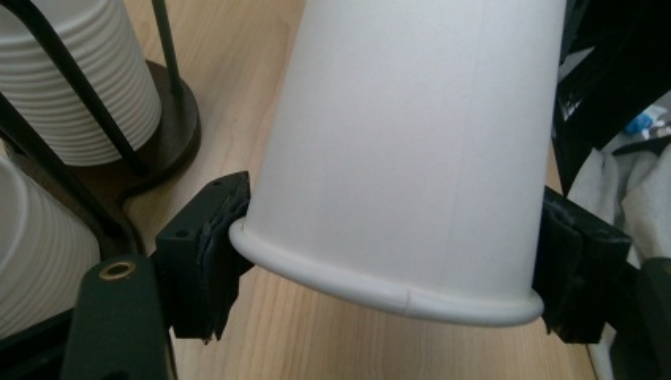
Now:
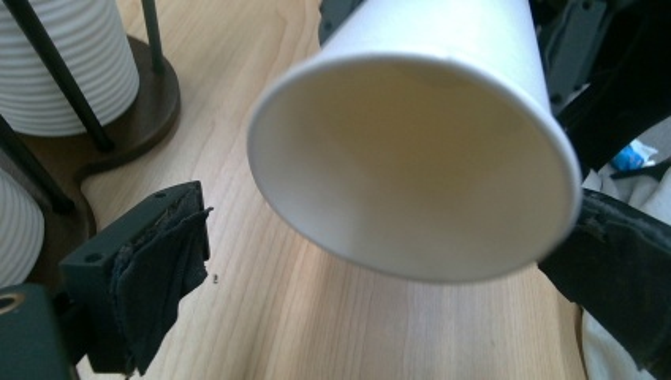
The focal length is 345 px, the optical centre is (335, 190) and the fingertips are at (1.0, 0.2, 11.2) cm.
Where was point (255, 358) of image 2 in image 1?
[292, 349]
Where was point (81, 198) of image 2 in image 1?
[125, 220]
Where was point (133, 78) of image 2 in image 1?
[156, 102]
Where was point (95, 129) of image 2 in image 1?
[129, 154]
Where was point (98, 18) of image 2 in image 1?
[121, 49]
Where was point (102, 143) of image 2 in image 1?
[136, 167]
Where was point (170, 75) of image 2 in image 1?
[188, 95]
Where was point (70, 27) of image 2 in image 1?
[99, 62]
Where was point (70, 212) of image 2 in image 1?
[118, 234]
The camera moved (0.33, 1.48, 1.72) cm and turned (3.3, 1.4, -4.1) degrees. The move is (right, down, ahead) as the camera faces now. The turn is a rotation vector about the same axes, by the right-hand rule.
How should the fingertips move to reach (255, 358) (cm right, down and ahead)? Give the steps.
Match in image 1: (292, 349)
Lens distortion: small
With the camera's turn undone = (292, 349) rotated by (-3.3, -1.4, 4.1) degrees = (270, 370)
Shift in x = 270 - 255 = 15 px
Pixels from centre = 270 - 335 = -65 px
Depth = (focal length × move right - pixels from centre × move ahead) / shift = (345 × 0.33 - (-65) × 1.72) / 15 = (113.85 - (-111.8)) / 15 = 225.65 / 15 = 15.0 cm
Right of the camera = (x - centre x) × depth / focal length = (255 - 335) × 15.0 / 345 = -3.5 cm
Down from the camera = (y - centre y) × depth / focal length = (358 - 190) × 15.0 / 345 = 7.3 cm
Offset = (right, down, depth) - fingertips = (-3.5, 7.3, 15.0) - (1.0, 0.2, 11.2) = (-4.5, 7.1, 3.8) cm
Is that point where the fingertips would close? no
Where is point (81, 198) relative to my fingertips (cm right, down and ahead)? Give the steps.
Match in image 1: (125, 220)
Lens distortion: small
With the camera's turn undone = (125, 220) rotated by (-3.3, -1.4, 4.1) degrees = (110, 225)
Shift in x = 110 - 81 = 29 px
Pixels from centre = 110 - 335 = -225 px
Depth = (focal length × move right - pixels from centre × move ahead) / shift = (345 × 0.33 - (-225) × 1.72) / 29 = (113.85 - (-387)) / 29 = 500.85 / 29 = 17.3 cm
Right of the camera ≈ -12.9 cm
Down from the camera ≈ 0.4 cm
Offset = (right, down, depth) - fingertips = (-12.9, 0.4, 17.3) - (1.0, 0.2, 11.2) = (-13.9, 0.2, 6.1) cm
Is that point where the fingertips would close? no
